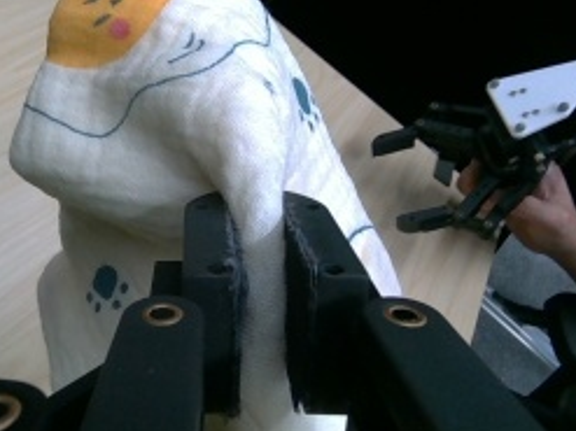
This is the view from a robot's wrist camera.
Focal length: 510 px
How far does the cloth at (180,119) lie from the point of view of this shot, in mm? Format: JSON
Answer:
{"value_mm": 99}
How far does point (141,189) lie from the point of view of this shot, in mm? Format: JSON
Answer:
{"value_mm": 107}
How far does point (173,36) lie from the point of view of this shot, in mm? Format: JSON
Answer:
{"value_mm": 107}
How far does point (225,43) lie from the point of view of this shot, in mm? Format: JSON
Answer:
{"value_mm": 105}
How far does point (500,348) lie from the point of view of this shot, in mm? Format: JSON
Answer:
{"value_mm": 1444}
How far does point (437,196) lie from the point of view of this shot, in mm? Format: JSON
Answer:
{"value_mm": 558}
